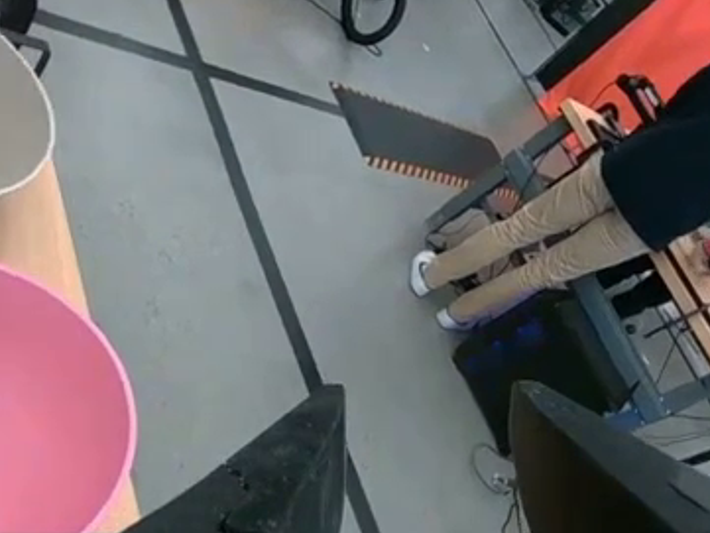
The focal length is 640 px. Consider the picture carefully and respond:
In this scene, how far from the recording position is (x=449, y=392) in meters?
2.384

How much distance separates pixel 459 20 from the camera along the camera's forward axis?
16.248ft

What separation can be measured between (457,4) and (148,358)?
443.4 cm

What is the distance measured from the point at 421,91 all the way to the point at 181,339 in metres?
2.526

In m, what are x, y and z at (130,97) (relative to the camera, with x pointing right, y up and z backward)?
(-0.730, 0.549, -2.107)

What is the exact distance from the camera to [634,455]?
75mm

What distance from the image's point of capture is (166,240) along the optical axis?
73.71 inches

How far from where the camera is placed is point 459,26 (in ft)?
16.038

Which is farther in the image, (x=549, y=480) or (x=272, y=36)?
(x=272, y=36)

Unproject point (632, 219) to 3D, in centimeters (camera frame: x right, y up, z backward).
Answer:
(88.9, 15.0, -201.8)

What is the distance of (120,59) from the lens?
7.157ft

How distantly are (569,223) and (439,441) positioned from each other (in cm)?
88.4

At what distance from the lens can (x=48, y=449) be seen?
32.4cm

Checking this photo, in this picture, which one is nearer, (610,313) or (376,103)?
(610,313)

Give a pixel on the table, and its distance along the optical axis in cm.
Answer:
[701, 301], 215.7 cm

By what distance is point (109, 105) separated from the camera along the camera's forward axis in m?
2.029

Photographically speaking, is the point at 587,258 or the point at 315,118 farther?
the point at 315,118

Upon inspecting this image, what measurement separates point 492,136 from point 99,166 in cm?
284.1
